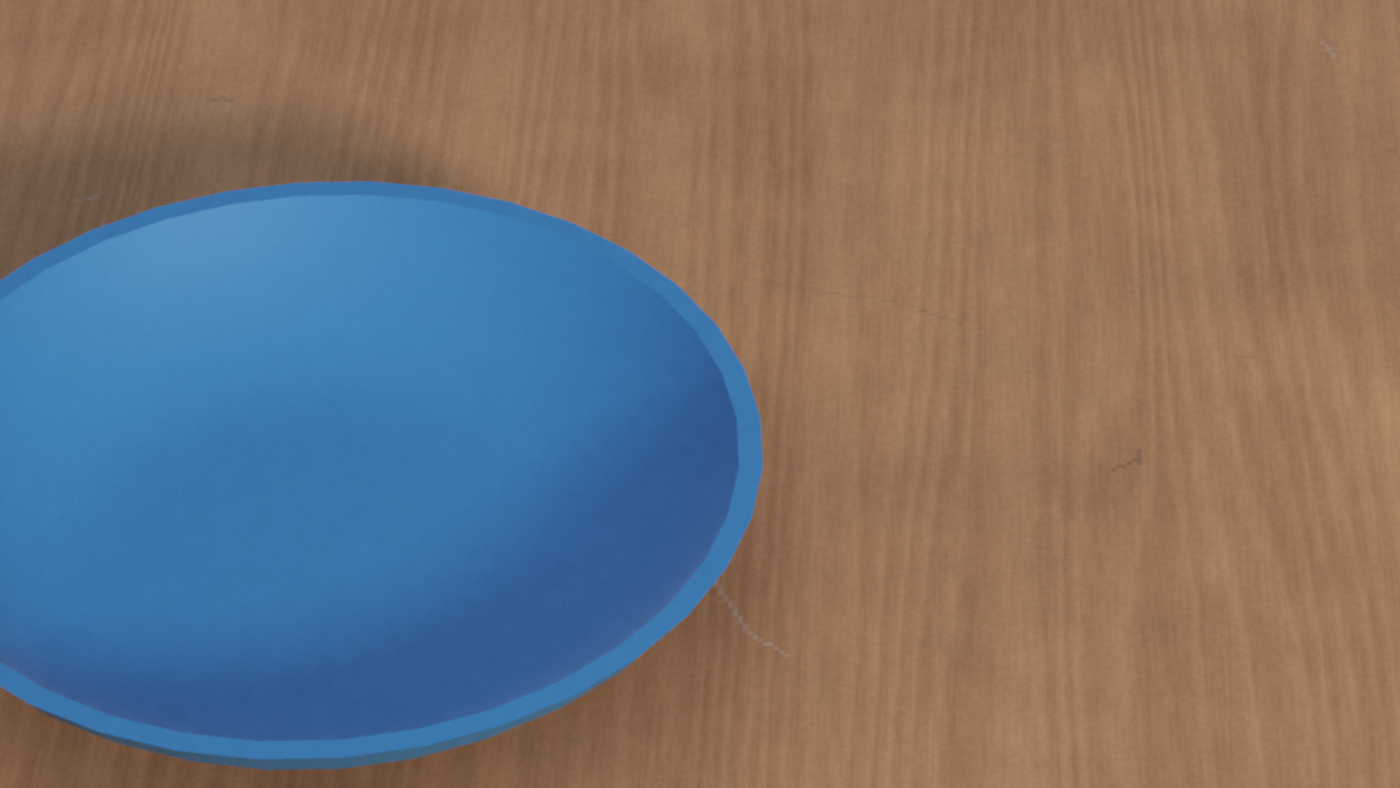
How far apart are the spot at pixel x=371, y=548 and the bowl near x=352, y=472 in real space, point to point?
about 0.015 m

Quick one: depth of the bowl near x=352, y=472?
about 0.594 m

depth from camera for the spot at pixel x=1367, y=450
about 0.603 m

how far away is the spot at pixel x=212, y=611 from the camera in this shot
about 0.573 m

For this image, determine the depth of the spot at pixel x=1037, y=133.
about 0.658 m

